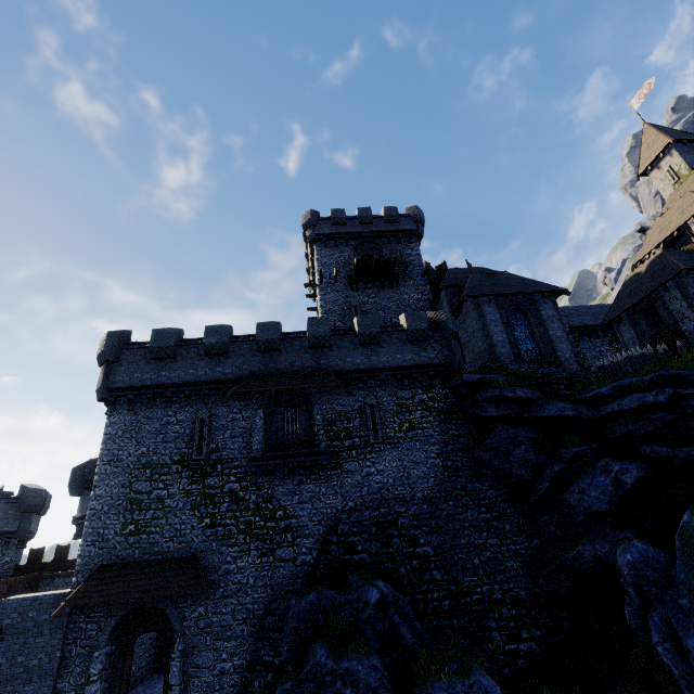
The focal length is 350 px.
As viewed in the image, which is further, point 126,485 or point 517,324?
point 517,324

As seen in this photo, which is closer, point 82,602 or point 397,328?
point 82,602

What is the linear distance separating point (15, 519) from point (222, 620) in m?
24.7

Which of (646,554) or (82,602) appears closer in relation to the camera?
(646,554)

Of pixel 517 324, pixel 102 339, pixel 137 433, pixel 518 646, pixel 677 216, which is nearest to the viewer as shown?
pixel 518 646

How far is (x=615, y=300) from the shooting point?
1042 inches

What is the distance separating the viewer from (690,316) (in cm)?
2056

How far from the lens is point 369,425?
19.1 metres

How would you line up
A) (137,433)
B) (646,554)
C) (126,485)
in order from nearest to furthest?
(646,554)
(126,485)
(137,433)

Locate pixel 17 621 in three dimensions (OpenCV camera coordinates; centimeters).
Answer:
(-1399, 1168, 1475)

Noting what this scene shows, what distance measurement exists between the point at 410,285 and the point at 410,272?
4.68ft

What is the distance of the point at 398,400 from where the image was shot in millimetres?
19922

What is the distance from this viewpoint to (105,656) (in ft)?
47.8

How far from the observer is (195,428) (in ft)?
61.1

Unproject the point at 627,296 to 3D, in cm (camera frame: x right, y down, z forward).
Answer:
(2025, -364, 2506)

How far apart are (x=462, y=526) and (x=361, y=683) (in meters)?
7.75

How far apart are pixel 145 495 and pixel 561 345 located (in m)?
24.9

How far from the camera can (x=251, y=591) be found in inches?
616

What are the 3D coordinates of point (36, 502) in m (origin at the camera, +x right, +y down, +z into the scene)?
(-25.78, 12.91, 28.80)

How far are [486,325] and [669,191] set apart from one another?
1093 inches

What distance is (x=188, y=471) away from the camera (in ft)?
58.3

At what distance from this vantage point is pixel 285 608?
1494 cm

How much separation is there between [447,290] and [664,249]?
14.4 m
